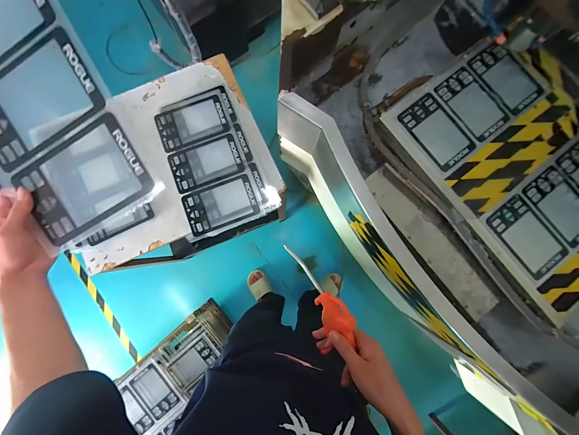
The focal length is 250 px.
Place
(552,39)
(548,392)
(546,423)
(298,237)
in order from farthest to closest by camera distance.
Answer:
(298,237), (548,392), (552,39), (546,423)

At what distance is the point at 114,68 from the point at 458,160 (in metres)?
1.930

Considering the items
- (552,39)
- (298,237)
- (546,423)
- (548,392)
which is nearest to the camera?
(546,423)

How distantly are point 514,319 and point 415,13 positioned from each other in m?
1.038

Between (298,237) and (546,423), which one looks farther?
(298,237)

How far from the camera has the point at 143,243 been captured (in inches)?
28.49

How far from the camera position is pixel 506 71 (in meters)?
0.713

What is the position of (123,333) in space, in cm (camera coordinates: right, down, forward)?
(-91.6, 64.0, 136.0)

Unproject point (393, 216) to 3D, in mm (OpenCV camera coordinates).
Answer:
(288, -4, 684)

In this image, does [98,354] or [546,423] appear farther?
[98,354]

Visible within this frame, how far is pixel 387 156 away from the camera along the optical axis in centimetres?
65.1

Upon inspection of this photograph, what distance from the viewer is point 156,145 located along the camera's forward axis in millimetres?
680

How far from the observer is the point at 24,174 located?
1.187 feet

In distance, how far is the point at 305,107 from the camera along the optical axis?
1.582ft

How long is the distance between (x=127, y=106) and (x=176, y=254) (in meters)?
0.739

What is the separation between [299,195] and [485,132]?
3.040ft

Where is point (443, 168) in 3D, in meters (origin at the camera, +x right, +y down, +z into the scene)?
(0.407, -0.130, 0.651)

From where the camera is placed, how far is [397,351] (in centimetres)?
134.2

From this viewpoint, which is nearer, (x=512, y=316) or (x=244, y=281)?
(x=512, y=316)

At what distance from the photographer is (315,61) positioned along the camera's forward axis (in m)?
0.610

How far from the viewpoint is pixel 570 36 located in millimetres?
601

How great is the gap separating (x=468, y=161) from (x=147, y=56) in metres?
1.892

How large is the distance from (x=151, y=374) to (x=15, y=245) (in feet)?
2.992
